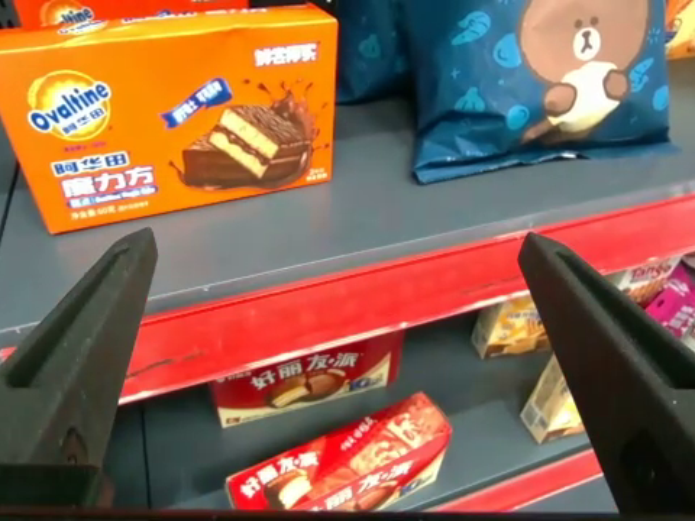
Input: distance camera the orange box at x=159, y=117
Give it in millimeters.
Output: Roughly 248 mm from the viewpoint.
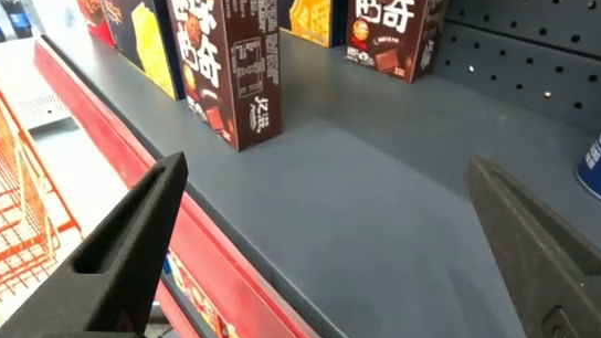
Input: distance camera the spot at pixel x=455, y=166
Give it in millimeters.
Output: Roughly 272 mm from the viewpoint.
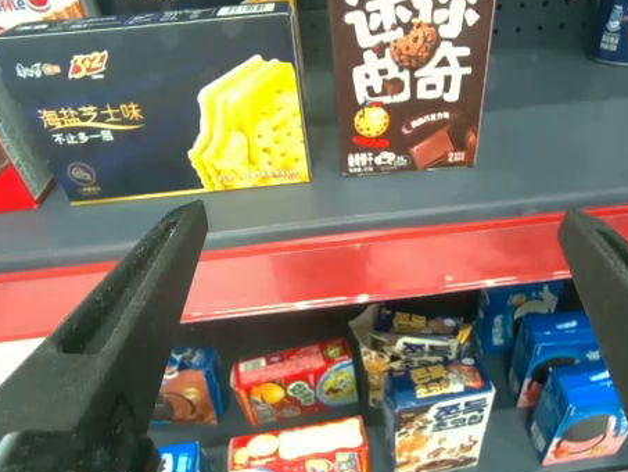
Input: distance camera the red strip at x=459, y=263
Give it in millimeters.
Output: Roughly 266 mm from the viewpoint.
